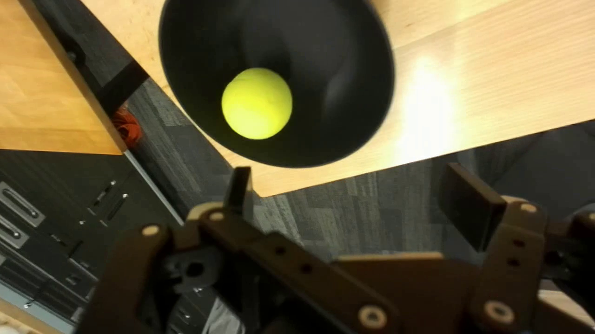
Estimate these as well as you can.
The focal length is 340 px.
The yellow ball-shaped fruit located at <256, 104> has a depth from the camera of 26.8 cm.
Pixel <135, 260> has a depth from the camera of 8.8 cm.
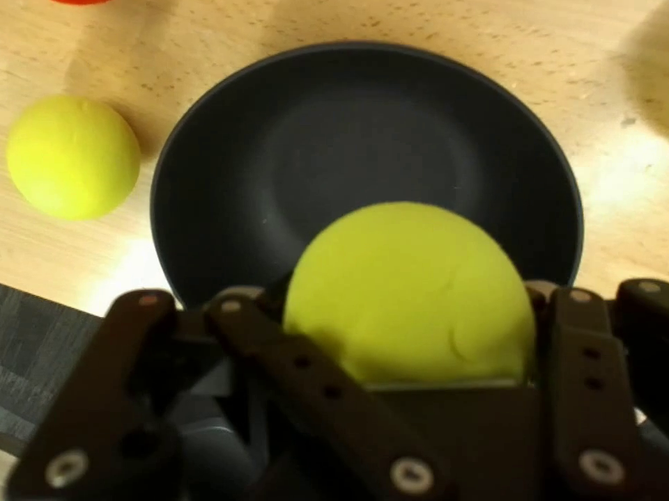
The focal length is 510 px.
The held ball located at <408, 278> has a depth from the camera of 11.3 cm.
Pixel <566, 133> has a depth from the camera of 23.9 cm.
